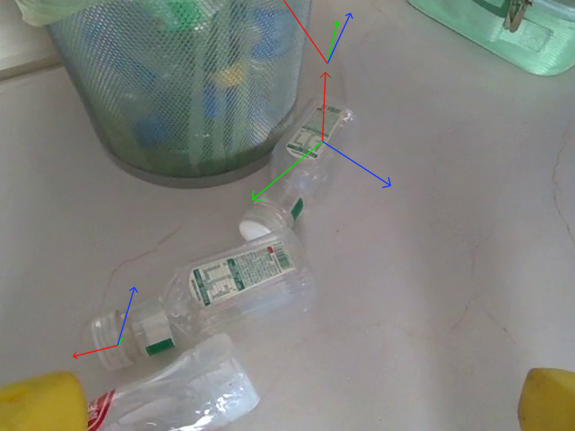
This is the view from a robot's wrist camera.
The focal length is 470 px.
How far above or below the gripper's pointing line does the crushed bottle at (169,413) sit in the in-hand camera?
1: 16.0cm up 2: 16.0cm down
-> 2
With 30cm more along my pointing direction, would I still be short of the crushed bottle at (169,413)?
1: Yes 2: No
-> 2
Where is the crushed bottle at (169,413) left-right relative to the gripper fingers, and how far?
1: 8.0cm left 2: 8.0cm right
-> 1
